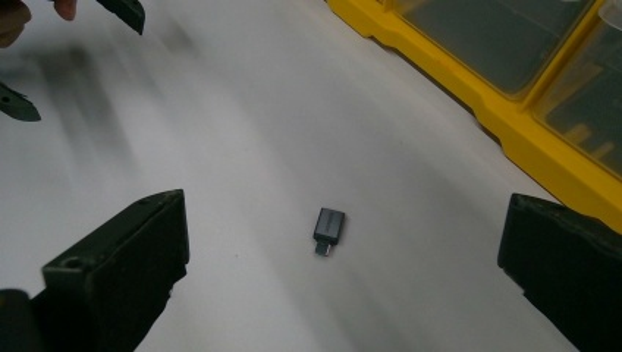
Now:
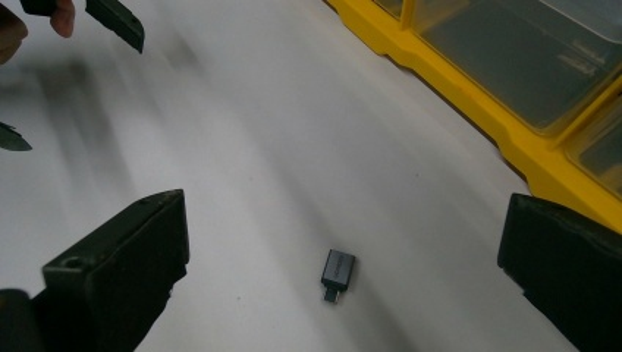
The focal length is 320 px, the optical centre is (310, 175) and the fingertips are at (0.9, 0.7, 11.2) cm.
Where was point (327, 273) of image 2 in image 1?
[319, 229]
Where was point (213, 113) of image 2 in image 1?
[209, 94]
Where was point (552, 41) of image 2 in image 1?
[521, 19]
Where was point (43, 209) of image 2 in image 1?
[47, 183]
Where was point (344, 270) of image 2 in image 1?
[334, 225]
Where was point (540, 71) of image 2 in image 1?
[507, 39]
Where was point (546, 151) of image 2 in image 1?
[516, 114]
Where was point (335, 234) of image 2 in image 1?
[326, 195]
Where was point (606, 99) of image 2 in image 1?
[563, 59]
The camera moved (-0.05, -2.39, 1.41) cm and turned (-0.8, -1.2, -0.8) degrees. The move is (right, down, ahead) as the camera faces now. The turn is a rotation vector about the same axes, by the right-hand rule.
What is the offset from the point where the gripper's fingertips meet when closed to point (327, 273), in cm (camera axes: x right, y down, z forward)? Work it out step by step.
In image 1: (319, 229)
Lens distortion: small
With the camera's turn undone = (319, 229) rotated by (0.8, 1.2, 0.8) degrees = (325, 225)
Parallax in y = 225 - 273 = -48 px
Pixels from centre = 225 - 175 = 50 px
Depth = (focal length * move down - pixels from centre * move ahead) / parallax = (320 * (-2.39) - 50 * 1.41) / (-48) = (-764.8 - 70.5) / (-48) = -835.3 / (-48) = 17.4 cm
Right of the camera = (x - centre x) * depth / focal length = (327 - 310) * 17.4 / 320 = 0.9 cm
Down from the camera = (y - centre y) * depth / focal length = (273 - 175) * 17.4 / 320 = 5.3 cm
Offset = (right, down, depth) - fingertips = (0.9, 5.3, 17.4) - (0.9, 0.7, 11.2) = (0.0, 4.6, 6.2) cm
Between the fingers? no
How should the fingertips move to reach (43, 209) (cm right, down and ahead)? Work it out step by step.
In image 1: (47, 183)
Lens distortion: small
With the camera's turn undone = (47, 183) rotated by (0.8, 1.2, 0.8) degrees = (58, 175)
Parallax in y = 175 - 209 = -34 px
Pixels from centre = 175 - 175 = 0 px
Depth = (focal length * move down - pixels from centre * move ahead) / parallax = (320 * (-2.39) - 0 * 1.41) / (-34) = (-764.8 - 0) / (-34) = -764.8 / (-34) = 22.5 cm
Right of the camera: about -19.0 cm
Down from the camera: about 2.4 cm
Offset = (right, down, depth) - fingertips = (-19.0, 2.4, 22.5) - (0.9, 0.7, 11.2) = (-19.9, 1.7, 11.3) cm
Between the fingers? no
